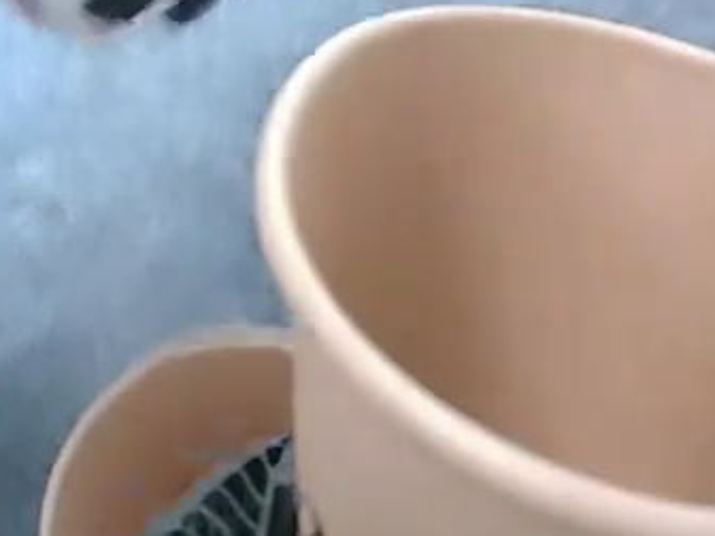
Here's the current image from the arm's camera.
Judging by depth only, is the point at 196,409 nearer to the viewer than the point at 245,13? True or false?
true
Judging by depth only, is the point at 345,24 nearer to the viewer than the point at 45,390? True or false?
false
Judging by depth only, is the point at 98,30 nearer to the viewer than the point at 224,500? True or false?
false
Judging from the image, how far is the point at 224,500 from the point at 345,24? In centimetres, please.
28.4
